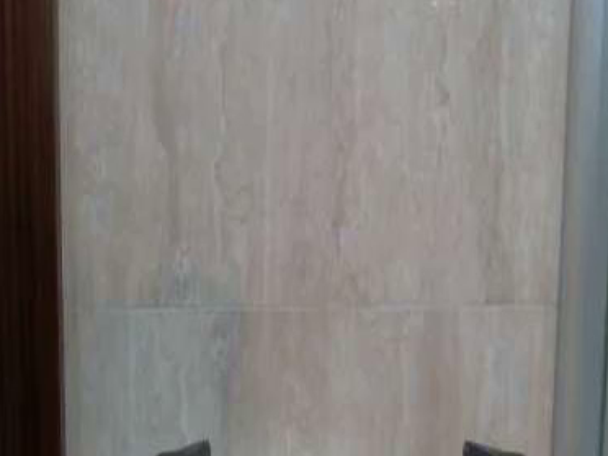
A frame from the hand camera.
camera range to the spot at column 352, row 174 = 51 centimeters
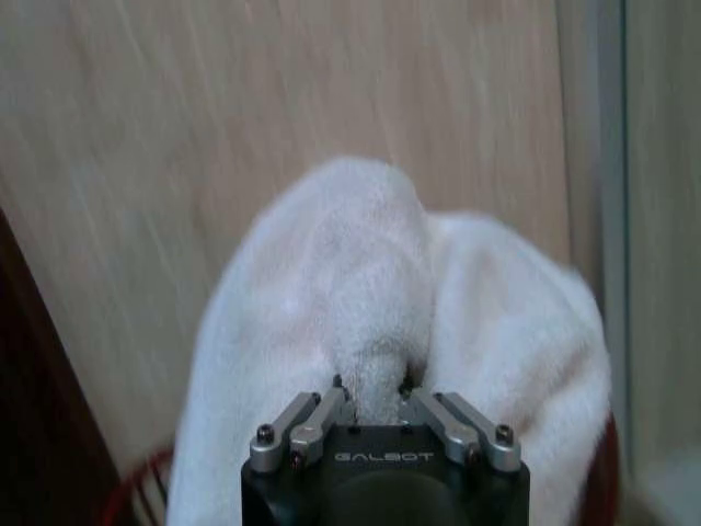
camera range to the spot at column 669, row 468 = 35 centimeters
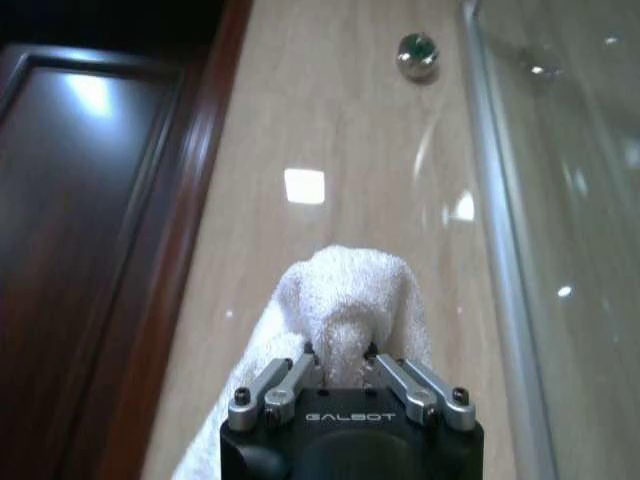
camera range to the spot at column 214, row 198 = 58 centimeters
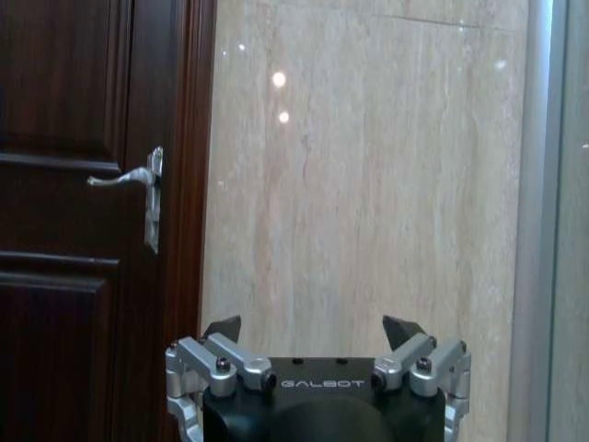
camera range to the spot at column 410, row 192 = 47 centimeters
